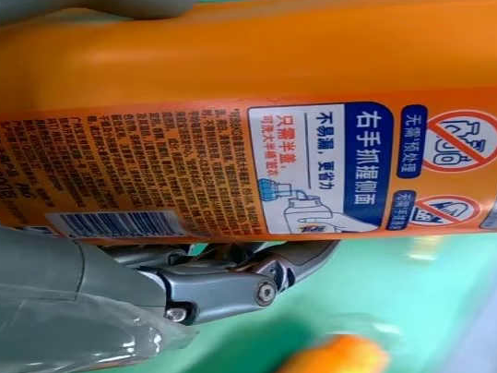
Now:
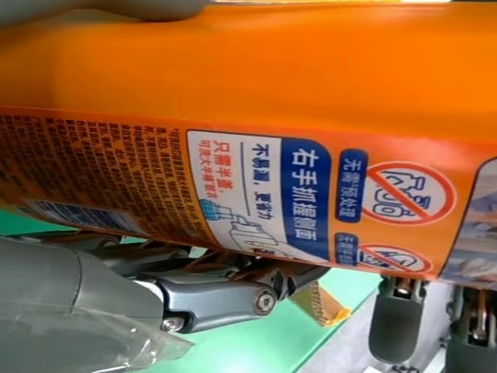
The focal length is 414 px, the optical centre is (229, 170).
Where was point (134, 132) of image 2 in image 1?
moved
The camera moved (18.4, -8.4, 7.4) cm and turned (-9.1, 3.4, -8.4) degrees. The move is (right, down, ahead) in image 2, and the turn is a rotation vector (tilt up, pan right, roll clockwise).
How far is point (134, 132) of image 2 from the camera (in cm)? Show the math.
Same point in image 1: it moved, so can't triangulate
Estimated depth: about 10.0 cm
